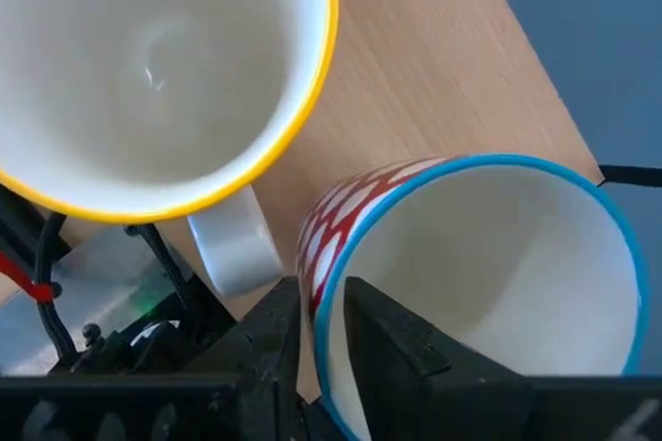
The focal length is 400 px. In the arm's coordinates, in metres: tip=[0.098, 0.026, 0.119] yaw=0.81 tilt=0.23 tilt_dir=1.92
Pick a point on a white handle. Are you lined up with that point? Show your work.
White handle: pixel (235, 244)
Spot straight below the gripper: (289, 237)
Gap right in the image ≈ -0.024 m
Gap up in the image ≈ 0.012 m
Image right, in the arm's axes = (cos(yaw), sin(yaw)) = (cos(0.81), sin(0.81)) = (0.689, 0.724)
Image up, in the arm's axes = (-sin(yaw), cos(yaw)) = (-0.724, 0.689)
Move = gap right × image right + gap up × image up = -0.024 × (0.689, 0.724) + 0.012 × (-0.724, 0.689) = (-0.025, -0.009) m
Goal = tip + move = (0.098, 0.026) + (-0.025, -0.009) = (0.073, 0.017) m
Distance to move = √((-0.025)² + (-0.009)²) = 0.027 m
Lined up (within 0.02 m)? 0.027 ≥ 0.02, so no
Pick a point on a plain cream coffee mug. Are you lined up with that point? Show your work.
Plain cream coffee mug: pixel (183, 123)
Spot straight below the gripper: (289, 237)
Gap right in the image ≈ -0.049 m
Gap up in the image ≈ 0.056 m
Image right, in the arm's axes = (cos(yaw), sin(yaw)) = (cos(0.81), sin(0.81)) = (0.689, 0.724)
Image up, in the arm's axes = (-sin(yaw), cos(yaw)) = (-0.724, 0.689)
Move = gap right × image right + gap up × image up = -0.049 × (0.689, 0.724) + 0.056 × (-0.724, 0.689) = (-0.074, 0.003) m
Goal = tip + move = (0.098, 0.026) + (-0.074, 0.003) = (0.024, 0.029) m
Distance to move = √((-0.074)² + 0.003²) = 0.074 m
Lined up (within 0.02 m)? 0.074 ≥ 0.02, so no
